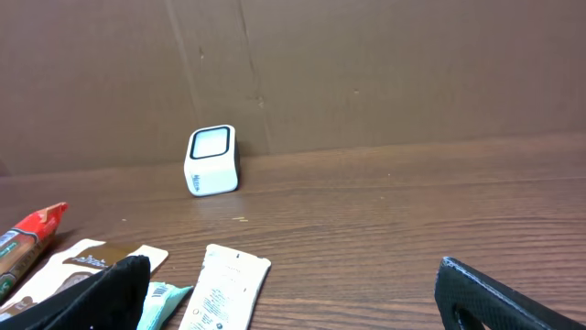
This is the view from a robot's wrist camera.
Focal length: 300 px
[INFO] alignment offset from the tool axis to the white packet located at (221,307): Left 0.065 metres, then down 0.164 metres.
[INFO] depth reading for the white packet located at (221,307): 0.274 metres.
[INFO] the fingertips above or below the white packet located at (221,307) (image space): Above.
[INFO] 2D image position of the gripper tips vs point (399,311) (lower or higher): Higher.
